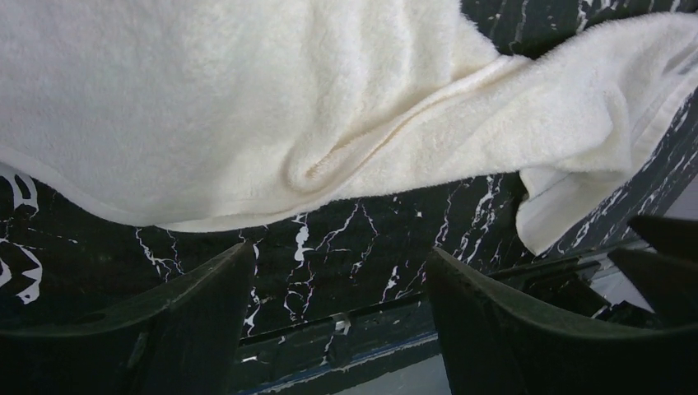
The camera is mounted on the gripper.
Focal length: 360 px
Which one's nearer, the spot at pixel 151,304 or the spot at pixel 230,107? the spot at pixel 151,304
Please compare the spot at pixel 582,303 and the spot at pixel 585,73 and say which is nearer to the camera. the spot at pixel 585,73
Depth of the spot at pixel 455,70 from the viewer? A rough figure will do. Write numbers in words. twenty centimetres
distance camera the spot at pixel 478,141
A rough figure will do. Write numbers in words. twenty-two centimetres
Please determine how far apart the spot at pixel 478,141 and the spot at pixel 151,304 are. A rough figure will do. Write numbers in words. twenty centimetres
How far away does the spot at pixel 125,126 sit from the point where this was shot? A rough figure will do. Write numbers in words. twelve centimetres
